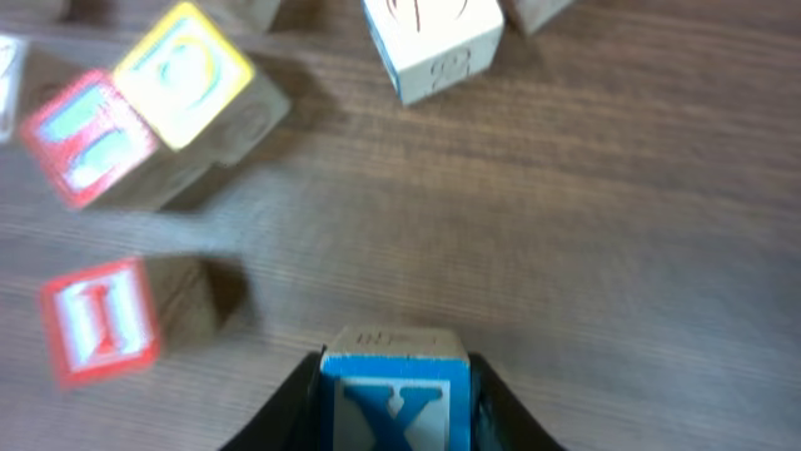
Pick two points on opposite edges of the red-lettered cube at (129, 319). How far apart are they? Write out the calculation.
Real size ≈ 3.0 cm
Opposite edges: (115, 261), (142, 368)
Apparent size = sqrt((142 - 115)^2 + (368 - 261)^2) = 110 px
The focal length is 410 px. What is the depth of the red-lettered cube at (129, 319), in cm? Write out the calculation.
Depth = focal length * real size / apparent size = 410 * 3.0 / 110 = 11.2 cm
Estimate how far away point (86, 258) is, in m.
0.14
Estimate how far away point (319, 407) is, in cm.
7.9
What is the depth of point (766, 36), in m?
0.12
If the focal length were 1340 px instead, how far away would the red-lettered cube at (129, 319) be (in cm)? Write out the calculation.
Depth = focal length * real size / apparent size = 1340 * 3.0 / 110 = 36.5 cm
